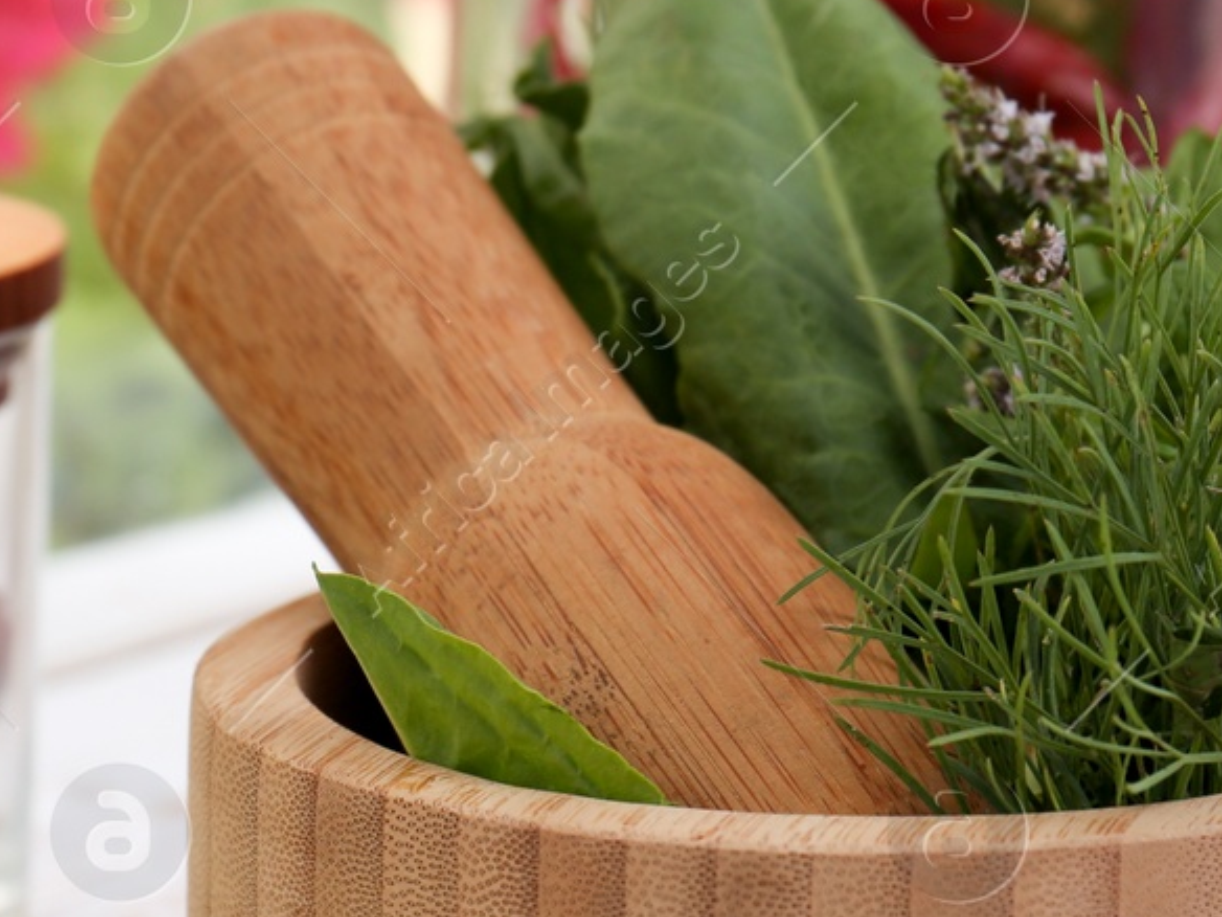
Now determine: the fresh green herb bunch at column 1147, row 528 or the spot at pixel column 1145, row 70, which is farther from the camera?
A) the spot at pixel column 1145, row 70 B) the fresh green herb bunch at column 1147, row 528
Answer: A)
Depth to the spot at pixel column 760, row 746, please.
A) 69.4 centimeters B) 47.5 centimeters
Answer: B)
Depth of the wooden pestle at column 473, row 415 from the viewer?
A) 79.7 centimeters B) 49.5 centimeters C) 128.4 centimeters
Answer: B)
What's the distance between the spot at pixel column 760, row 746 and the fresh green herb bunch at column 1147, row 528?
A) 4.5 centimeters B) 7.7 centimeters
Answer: A)
